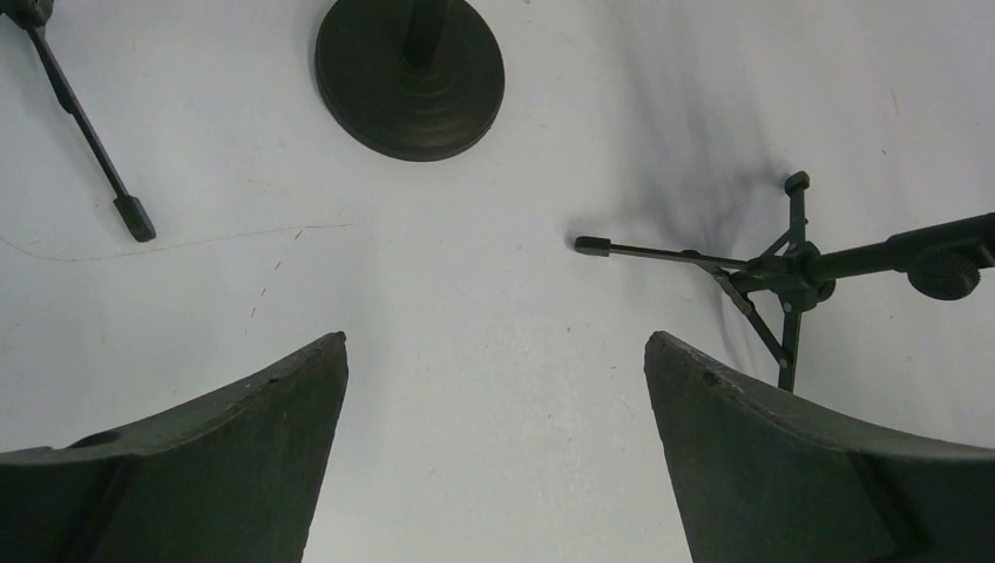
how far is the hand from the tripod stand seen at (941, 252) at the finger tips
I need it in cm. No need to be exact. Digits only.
19
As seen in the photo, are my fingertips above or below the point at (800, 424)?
above
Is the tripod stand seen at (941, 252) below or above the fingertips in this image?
above
